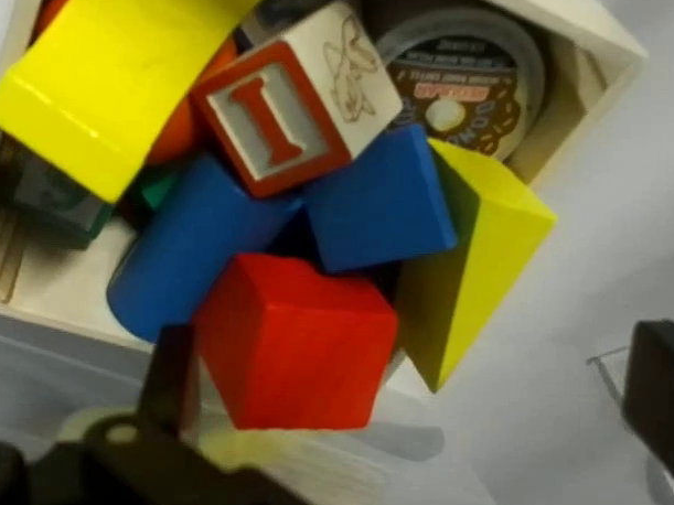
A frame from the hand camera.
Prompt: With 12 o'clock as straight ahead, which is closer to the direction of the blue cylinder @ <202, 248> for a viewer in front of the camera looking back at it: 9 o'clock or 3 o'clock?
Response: 3 o'clock.

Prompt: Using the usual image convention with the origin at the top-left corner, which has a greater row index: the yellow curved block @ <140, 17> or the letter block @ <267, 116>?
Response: The letter block.

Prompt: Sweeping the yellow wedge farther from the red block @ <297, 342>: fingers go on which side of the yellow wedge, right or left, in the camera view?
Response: Left.

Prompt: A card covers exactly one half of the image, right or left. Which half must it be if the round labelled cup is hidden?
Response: Right.

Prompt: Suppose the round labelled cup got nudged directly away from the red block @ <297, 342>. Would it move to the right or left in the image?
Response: Right.

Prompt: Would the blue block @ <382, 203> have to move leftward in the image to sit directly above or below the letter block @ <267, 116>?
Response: Yes.

